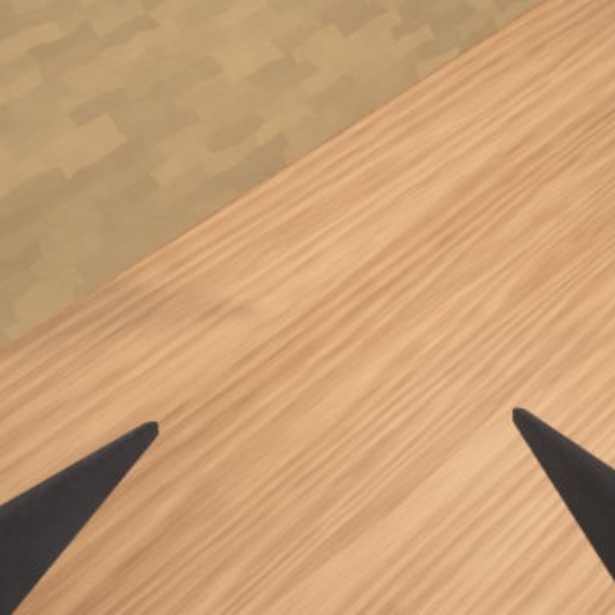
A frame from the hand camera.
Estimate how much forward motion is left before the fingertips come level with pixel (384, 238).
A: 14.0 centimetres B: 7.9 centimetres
A: 14.0 centimetres
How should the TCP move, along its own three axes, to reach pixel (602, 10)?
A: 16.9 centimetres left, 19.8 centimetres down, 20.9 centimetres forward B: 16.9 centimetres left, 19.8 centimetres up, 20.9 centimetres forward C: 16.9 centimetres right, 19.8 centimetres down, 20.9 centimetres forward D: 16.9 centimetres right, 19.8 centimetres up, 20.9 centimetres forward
D: 16.9 centimetres right, 19.8 centimetres up, 20.9 centimetres forward
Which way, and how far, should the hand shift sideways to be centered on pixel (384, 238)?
2.0 centimetres right.
